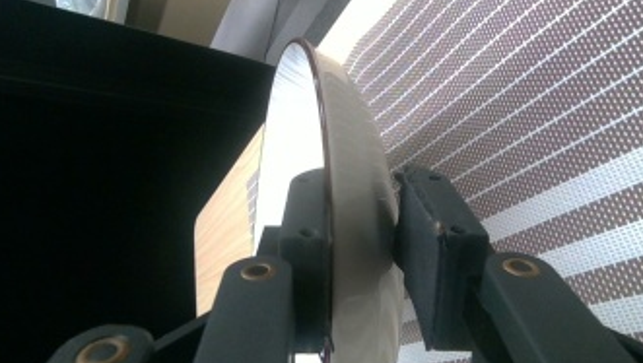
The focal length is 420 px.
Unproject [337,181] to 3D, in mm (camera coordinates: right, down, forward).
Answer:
(3, 0, 93)

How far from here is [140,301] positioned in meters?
1.213

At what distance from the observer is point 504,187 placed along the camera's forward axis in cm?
18.9

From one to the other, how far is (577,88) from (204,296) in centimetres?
52.8

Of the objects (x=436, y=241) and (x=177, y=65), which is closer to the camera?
(x=436, y=241)

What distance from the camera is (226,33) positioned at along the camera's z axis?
2009 millimetres

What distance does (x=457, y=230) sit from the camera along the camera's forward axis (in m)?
0.077

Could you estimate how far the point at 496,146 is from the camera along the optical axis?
0.194 m

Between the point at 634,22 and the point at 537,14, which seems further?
the point at 537,14

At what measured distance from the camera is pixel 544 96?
0.174m

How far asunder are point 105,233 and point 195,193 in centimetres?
29.1

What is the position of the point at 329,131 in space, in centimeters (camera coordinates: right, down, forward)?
(0.2, -1.2, 10.0)

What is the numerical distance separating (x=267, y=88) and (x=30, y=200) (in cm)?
75.6

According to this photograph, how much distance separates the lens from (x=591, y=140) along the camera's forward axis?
157 millimetres

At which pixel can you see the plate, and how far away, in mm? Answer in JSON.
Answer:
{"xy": [350, 162], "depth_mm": 101}

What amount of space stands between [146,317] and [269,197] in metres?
1.138

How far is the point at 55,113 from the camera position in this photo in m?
1.263

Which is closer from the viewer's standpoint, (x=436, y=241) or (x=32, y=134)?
(x=436, y=241)
